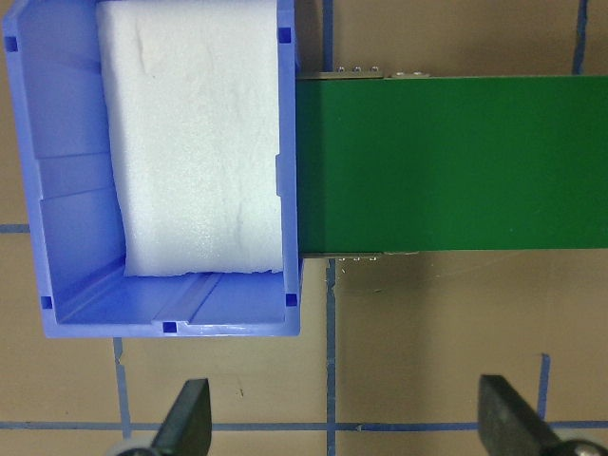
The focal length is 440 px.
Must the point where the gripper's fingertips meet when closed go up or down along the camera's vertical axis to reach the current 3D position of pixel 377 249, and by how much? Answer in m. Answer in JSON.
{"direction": "up", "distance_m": 0.040}

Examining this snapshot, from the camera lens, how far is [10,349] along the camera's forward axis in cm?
50.3

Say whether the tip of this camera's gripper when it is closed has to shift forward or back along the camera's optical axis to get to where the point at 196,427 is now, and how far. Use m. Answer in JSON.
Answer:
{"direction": "back", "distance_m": 0.031}

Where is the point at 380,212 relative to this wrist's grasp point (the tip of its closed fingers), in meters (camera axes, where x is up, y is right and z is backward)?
(0.073, 0.053, -0.229)

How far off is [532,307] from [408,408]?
0.585 ft

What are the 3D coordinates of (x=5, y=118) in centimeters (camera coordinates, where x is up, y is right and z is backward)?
(11.5, -31.0, -45.1)

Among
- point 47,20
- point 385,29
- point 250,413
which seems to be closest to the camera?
point 47,20

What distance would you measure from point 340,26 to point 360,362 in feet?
1.17

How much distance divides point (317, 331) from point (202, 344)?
131 mm

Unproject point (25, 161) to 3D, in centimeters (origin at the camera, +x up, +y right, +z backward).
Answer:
(5.0, -20.5, -32.1)

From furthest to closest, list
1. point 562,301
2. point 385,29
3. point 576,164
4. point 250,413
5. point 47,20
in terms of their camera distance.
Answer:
point 250,413 → point 562,301 → point 385,29 → point 576,164 → point 47,20

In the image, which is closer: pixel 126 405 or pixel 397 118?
pixel 397 118

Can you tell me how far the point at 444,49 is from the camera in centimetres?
43.0

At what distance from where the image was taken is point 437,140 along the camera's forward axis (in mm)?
377

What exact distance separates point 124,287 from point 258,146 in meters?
0.18

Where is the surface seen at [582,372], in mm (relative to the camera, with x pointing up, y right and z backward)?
(-161, 311, -495)

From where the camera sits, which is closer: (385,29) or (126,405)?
(385,29)

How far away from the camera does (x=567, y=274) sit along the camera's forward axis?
0.47 m

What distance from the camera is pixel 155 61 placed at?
40.3cm

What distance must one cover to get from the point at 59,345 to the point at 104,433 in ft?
0.40

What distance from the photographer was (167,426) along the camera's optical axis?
11.6 centimetres

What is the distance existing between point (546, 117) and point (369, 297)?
243 mm

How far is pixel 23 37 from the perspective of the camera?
0.31 meters

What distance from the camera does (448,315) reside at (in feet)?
1.59

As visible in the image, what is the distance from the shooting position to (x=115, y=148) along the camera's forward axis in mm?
418

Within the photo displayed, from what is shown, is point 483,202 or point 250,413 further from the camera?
point 250,413

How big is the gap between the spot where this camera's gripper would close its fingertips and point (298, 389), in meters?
0.37
